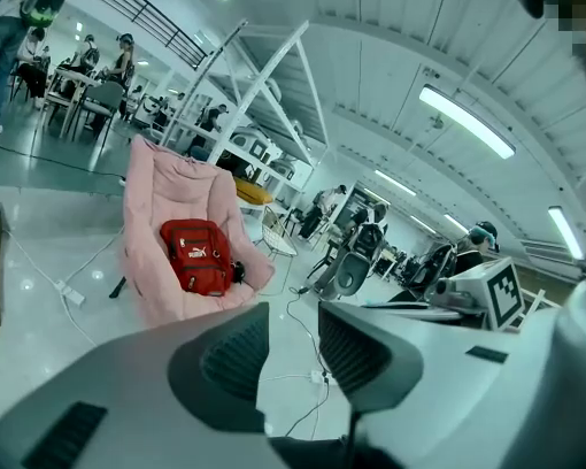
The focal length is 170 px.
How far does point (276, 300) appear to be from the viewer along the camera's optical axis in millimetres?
1641

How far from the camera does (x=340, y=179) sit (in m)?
4.620

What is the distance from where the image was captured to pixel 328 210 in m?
4.102

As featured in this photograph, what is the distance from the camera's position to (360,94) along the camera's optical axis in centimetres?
223.4

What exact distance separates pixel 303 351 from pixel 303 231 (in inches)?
126.79

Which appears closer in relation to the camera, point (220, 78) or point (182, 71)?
point (220, 78)

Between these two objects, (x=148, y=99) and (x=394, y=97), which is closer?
(x=394, y=97)

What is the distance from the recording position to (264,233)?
1.666m

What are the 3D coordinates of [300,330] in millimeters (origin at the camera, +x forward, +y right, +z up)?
(1421, 65, -832)

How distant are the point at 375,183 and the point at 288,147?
3.417m

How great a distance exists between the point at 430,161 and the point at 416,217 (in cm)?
247.9

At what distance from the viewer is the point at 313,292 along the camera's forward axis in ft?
7.142

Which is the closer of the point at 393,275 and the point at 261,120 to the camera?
the point at 261,120

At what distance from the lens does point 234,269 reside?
2.589ft

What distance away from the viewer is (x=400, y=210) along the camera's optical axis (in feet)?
15.643

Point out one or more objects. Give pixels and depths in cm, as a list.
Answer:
- backpack [195,259]: 69.8 cm

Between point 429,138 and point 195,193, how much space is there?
3397mm

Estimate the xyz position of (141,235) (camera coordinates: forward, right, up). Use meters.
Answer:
(0.480, -0.510, -0.013)
